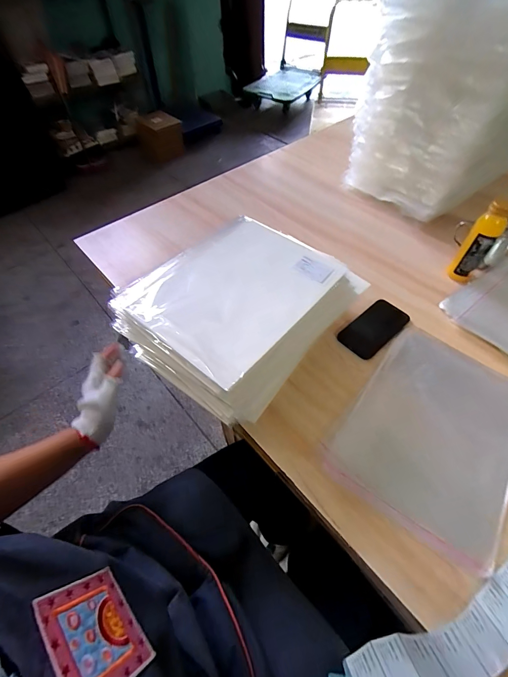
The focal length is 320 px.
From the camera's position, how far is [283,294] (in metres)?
0.491

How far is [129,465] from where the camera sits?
1235 millimetres

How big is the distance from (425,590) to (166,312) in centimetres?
49.6

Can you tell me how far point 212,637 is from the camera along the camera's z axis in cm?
41.7

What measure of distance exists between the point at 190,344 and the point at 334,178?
73.6 centimetres

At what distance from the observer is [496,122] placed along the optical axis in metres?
0.650

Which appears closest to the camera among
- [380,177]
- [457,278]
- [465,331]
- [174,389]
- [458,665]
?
[458,665]

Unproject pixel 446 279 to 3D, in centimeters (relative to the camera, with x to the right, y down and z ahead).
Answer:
(42.6, -13.2, 71.7)

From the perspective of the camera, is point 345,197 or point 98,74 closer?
point 345,197

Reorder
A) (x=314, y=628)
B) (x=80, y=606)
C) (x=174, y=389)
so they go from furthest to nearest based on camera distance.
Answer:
(x=174, y=389)
(x=314, y=628)
(x=80, y=606)

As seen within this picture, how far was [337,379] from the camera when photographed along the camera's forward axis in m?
0.581

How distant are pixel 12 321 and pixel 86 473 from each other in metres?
0.928

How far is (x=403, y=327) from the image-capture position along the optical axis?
2.084 feet

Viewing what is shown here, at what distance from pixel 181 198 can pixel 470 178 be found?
72.0 centimetres

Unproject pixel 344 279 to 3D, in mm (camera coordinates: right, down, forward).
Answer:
(145, -95, 518)

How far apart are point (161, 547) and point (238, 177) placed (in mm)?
923

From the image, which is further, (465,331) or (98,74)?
(98,74)

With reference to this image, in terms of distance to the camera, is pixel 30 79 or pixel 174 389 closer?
pixel 174 389

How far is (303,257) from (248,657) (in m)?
0.562

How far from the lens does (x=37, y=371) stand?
56.94 inches

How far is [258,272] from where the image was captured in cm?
52.5

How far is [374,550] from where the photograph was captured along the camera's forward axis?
44.0cm

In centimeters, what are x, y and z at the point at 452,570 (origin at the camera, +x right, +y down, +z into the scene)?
(25.5, 29.9, 41.7)
